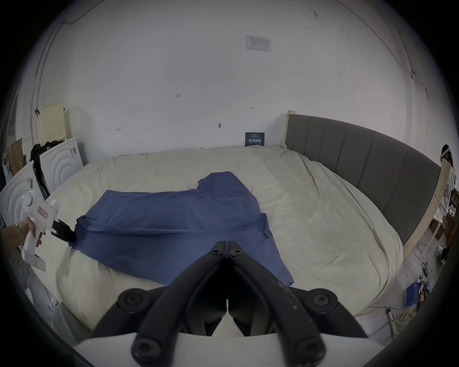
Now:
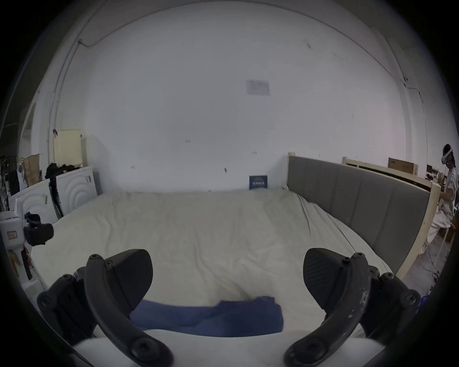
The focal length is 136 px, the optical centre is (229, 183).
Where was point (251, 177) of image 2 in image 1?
[247, 133]
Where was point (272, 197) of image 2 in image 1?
[271, 153]
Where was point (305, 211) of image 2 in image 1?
[308, 169]
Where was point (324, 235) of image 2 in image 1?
[331, 194]
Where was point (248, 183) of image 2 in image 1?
[244, 140]
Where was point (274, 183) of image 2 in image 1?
[272, 142]
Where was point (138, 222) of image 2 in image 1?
[124, 183]
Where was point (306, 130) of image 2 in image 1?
[307, 91]
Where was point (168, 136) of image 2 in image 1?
[157, 92]
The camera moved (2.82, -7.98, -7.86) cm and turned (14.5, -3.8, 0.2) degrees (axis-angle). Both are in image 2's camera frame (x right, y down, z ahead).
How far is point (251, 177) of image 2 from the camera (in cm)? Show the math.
Same point in image 1: (247, 133)
Lens distortion: small
Corrected for the turn = (247, 133) rotated by (-14.5, 3.8, -0.2) degrees = (255, 169)
Parallax in y = 169 − 177 = -8 px, too small to triangulate
Estimated depth ≈ 128.3 cm
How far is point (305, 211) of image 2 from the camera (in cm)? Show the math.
Same point in image 1: (308, 169)
Lens distortion: too large to triangulate
Estimated depth ≈ 68.5 cm
